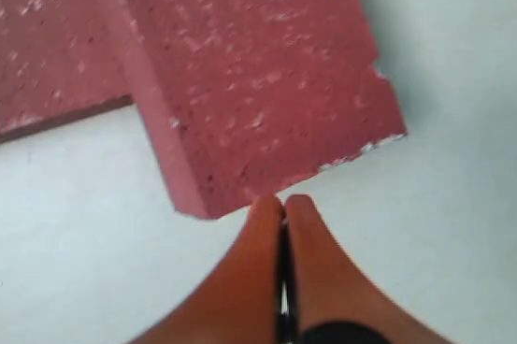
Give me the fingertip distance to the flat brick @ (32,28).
Approximately 17.7 centimeters
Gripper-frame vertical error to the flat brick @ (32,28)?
2.9 centimeters up
